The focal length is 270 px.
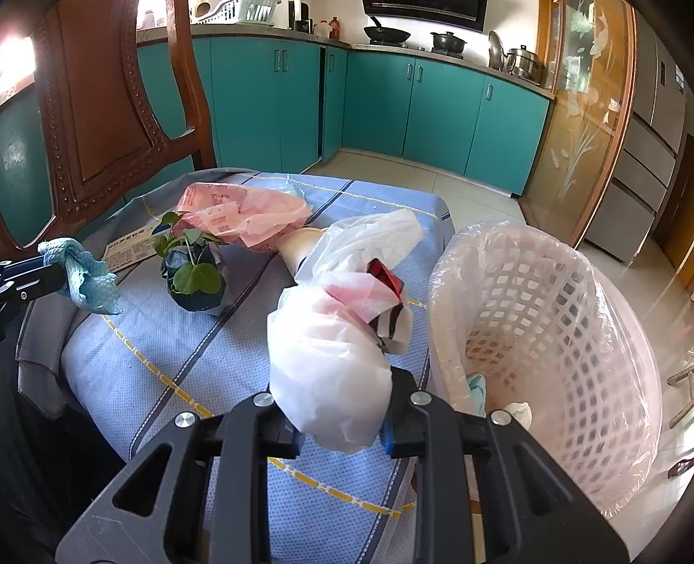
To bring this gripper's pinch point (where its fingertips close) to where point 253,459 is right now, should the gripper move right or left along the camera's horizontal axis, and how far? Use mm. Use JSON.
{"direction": "left", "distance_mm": 24}

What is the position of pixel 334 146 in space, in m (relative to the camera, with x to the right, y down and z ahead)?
(-0.058, -0.869, 1.574)

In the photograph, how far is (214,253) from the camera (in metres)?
0.17

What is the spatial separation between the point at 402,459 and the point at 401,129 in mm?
1744

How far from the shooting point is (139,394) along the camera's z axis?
145 millimetres

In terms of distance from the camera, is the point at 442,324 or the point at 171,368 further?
the point at 171,368

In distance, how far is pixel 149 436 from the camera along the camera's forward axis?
12.4cm

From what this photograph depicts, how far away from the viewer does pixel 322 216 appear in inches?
12.32

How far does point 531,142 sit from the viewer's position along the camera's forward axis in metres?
1.17

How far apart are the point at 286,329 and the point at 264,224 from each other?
140 mm

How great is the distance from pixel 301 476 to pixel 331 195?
12.91 inches

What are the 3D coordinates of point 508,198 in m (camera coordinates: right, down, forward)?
(1.084, -0.544, 1.453)

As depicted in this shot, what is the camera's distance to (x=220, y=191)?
0.717ft

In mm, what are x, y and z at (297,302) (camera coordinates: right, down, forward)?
(-16, 7, 89)

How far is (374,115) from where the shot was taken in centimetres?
146.2

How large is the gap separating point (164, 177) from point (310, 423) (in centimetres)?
69.2

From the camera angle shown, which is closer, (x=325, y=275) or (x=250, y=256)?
(x=325, y=275)

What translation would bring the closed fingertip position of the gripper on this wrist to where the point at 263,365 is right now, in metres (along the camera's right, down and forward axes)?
(-0.057, 0.023, 0.046)

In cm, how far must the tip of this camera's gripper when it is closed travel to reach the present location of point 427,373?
7.7

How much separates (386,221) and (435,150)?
5.453ft

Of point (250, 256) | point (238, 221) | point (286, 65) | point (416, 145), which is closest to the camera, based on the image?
point (238, 221)

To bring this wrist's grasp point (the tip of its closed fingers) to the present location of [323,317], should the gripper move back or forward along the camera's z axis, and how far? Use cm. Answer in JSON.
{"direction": "back", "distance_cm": 4.7}

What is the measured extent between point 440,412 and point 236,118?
3.231 ft

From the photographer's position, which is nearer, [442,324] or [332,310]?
[332,310]

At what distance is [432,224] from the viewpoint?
1.015ft

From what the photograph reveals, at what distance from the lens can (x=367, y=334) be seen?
0.282ft

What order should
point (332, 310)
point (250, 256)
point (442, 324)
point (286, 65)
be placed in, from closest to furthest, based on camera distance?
1. point (332, 310)
2. point (442, 324)
3. point (250, 256)
4. point (286, 65)
